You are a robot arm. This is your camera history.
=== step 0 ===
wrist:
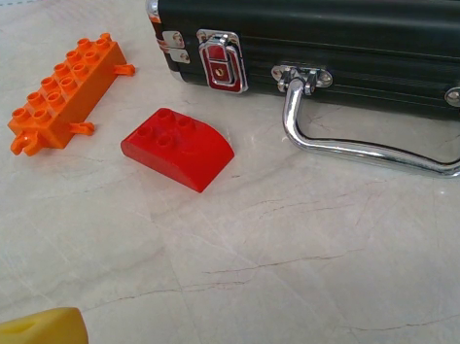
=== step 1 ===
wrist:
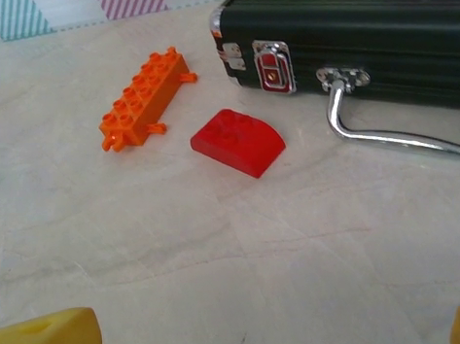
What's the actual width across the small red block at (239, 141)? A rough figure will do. 4 centimetres
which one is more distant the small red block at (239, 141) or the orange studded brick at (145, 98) the orange studded brick
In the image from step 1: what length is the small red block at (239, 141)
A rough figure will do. 6 centimetres
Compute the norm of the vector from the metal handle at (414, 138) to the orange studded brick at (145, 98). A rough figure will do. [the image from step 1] 21 centimetres
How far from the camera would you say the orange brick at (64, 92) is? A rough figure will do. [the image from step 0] 25 centimetres
